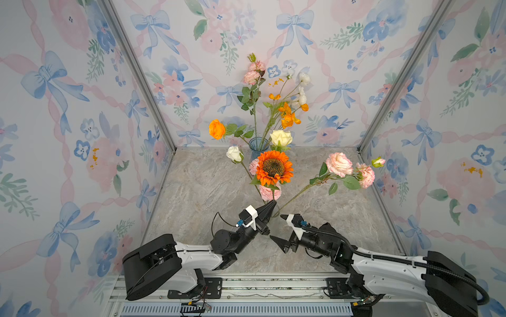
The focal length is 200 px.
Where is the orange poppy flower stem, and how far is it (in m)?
(288, 118), 0.834 m
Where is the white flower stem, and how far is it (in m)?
(300, 97), 0.864 m
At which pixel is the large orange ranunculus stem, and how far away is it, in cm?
(218, 131), 72.0 cm
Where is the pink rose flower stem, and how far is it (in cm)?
(250, 94), 89.0 cm
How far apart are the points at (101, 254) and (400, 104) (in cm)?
140.8
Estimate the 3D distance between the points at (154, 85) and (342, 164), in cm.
92.2
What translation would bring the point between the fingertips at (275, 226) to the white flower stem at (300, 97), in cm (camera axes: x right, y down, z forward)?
12.3, -52.8, 11.8
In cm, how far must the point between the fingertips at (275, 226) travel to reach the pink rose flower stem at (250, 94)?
57.7
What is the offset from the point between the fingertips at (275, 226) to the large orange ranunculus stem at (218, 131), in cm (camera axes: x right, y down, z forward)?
-21.2, -35.5, -2.6
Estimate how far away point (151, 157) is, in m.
1.035
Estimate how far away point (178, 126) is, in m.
1.146
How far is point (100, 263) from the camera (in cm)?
68.6
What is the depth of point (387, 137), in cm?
104.1
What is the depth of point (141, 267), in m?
0.446
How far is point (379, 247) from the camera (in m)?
0.862
